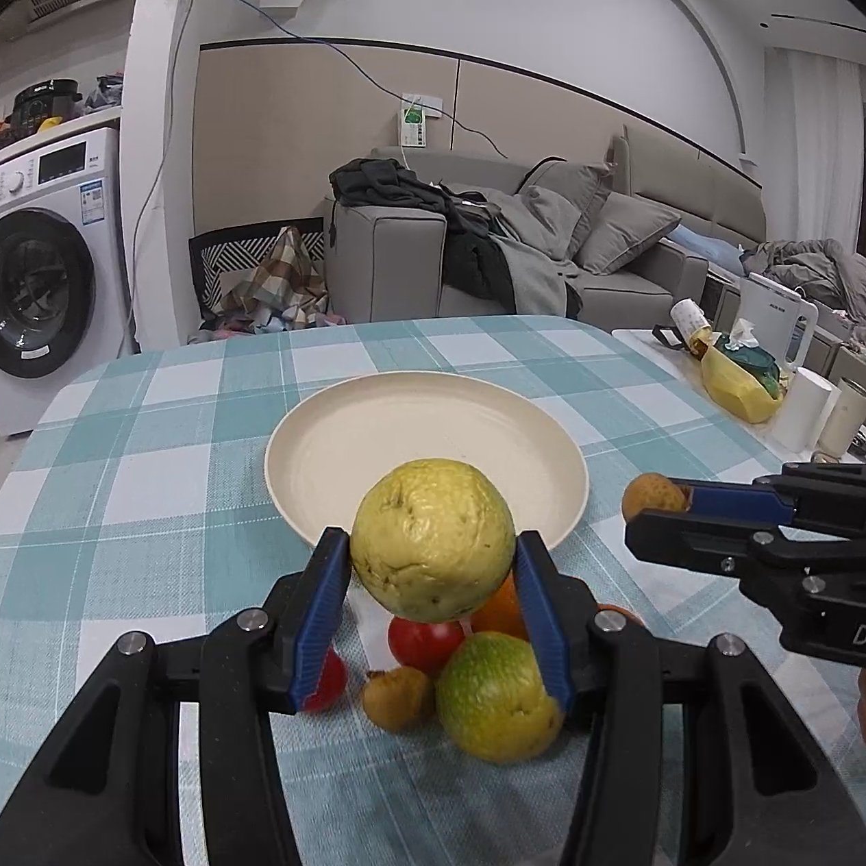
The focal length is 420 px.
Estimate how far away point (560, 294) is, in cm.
107.5
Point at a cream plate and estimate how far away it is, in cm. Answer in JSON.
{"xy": [353, 431], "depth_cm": 29.6}
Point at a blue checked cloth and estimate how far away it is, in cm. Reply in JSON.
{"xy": [132, 512], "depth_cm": 21.4}
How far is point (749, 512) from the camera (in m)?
0.123
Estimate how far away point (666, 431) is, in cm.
34.4
